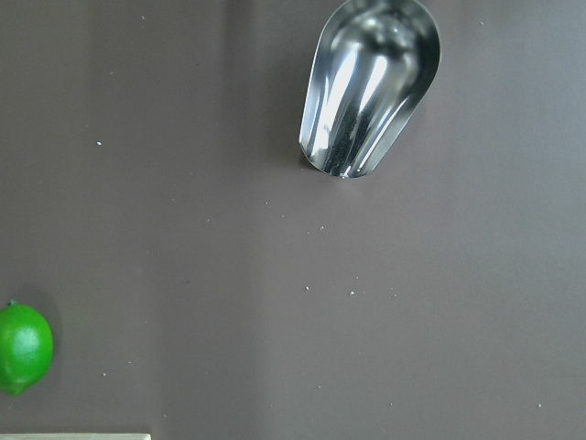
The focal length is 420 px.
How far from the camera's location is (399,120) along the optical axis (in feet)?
1.13

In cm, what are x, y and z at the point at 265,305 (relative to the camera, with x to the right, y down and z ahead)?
(-2.6, 7.7, 37.5)

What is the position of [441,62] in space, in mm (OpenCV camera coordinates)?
(129, -137, 371)

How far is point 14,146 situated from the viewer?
1.250 ft

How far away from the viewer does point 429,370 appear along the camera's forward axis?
0.37 m

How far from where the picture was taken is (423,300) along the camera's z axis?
37.1 centimetres

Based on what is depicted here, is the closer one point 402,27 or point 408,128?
point 402,27

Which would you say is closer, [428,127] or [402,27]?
[402,27]

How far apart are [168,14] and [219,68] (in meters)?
0.07

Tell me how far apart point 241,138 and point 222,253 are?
0.10 meters

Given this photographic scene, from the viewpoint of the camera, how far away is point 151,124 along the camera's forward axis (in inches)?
14.88

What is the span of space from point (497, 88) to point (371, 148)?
0.422 feet

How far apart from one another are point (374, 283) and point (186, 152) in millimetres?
203

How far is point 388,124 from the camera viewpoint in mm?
346

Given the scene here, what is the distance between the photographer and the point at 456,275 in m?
0.37

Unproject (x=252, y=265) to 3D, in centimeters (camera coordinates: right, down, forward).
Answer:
(-3.7, 4.1, 37.5)

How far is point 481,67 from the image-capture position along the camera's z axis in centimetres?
37.0

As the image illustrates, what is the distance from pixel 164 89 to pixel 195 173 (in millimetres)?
80

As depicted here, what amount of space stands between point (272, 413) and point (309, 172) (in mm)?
216

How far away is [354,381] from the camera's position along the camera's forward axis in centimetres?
37.3
